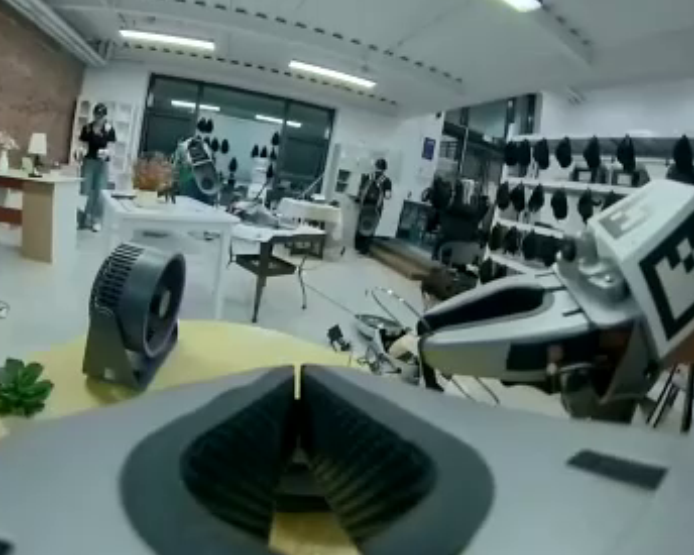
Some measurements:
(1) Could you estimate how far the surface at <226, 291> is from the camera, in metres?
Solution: about 2.44 meters
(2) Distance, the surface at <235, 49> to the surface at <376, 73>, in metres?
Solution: about 2.11 meters
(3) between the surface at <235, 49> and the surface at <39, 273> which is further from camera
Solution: the surface at <235, 49>
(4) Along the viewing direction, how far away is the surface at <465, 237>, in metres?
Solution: about 3.67 meters
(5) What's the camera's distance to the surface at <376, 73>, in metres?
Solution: about 3.74 meters
